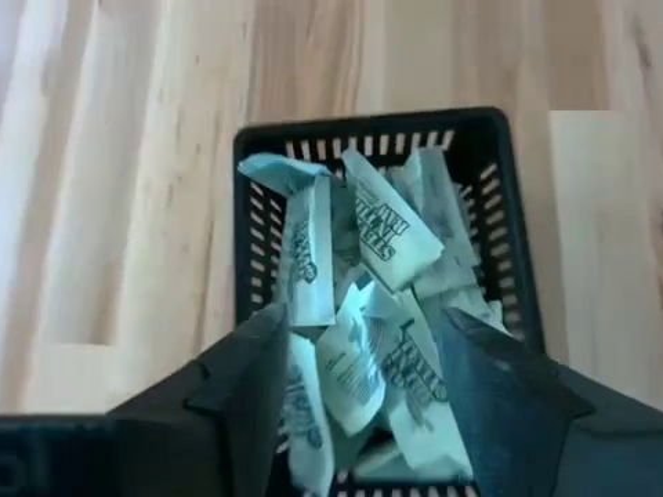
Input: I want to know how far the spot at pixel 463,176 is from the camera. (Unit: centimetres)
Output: about 19.7 centimetres
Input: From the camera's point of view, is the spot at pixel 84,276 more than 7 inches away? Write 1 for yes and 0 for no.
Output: 1
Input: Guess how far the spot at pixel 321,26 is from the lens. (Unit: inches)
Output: about 10.3 inches
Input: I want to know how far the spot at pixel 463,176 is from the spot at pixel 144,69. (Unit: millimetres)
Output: about 194 millimetres
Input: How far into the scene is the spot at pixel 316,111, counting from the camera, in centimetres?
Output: about 24.8 centimetres
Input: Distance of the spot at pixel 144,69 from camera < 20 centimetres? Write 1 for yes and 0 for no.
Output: 0
